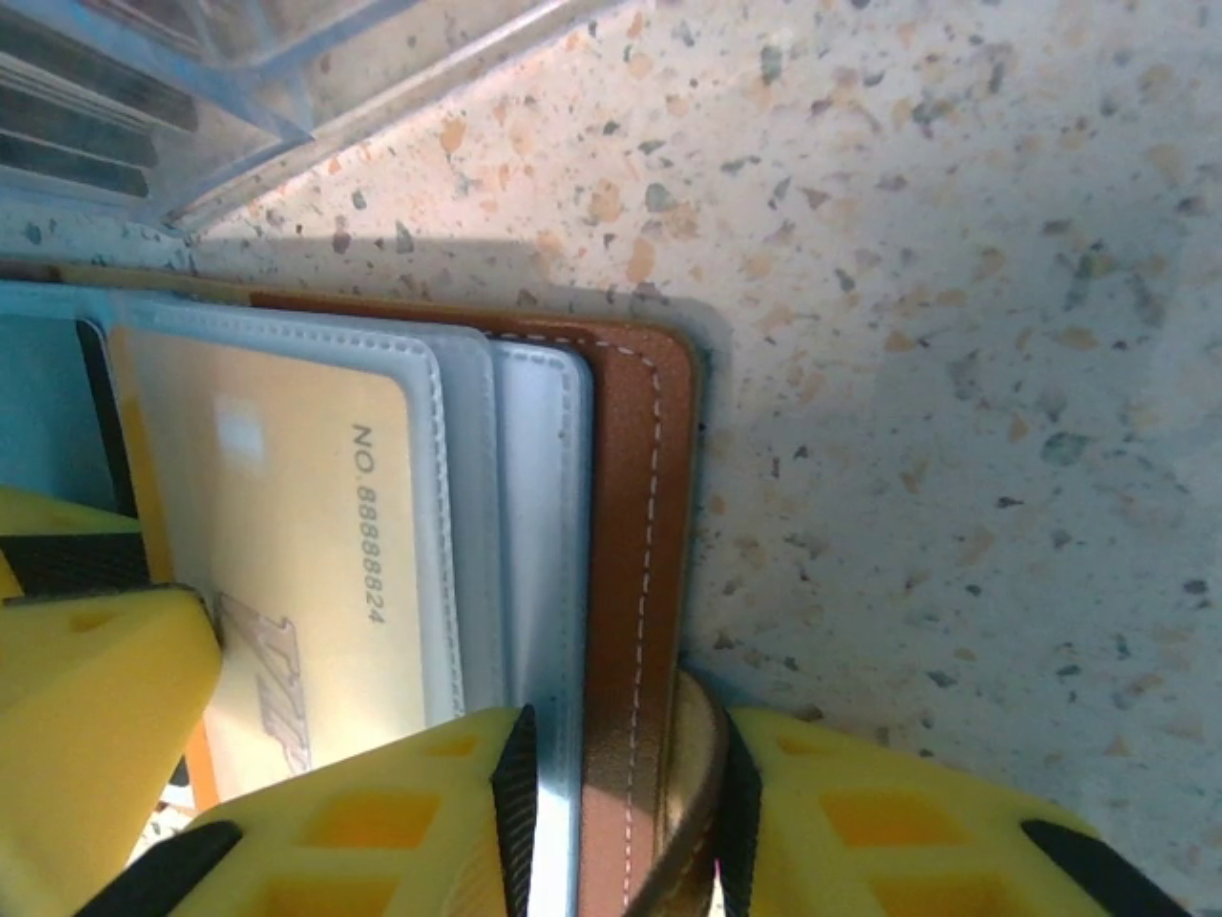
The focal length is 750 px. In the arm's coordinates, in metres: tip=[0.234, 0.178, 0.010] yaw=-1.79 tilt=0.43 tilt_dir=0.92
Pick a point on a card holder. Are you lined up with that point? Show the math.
Card holder: at (621, 499)
Spot straight below the gripper: (624, 744)
Gap right in the image ≈ 0.001 m
Gap up in the image ≈ 0.033 m
Image right, in the arm's axes = (cos(yaw), sin(yaw)) = (cos(-1.79), sin(-1.79)) = (-0.217, -0.976)
Image up, in the arm's axes = (-sin(yaw), cos(yaw)) = (0.976, -0.217)
Move = gap right * image right + gap up * image up = 0.001 * (-0.217, -0.976) + 0.033 * (0.976, -0.217) = (0.032, -0.008) m
New position = tip + move = (0.234, 0.178) + (0.032, -0.008) = (0.266, 0.170) m
Length of the move = sqrt(0.032^2 + (-0.008)^2) = 0.033 m
Lined up (within 0.02 m)? 0.033 >= 0.02, so no
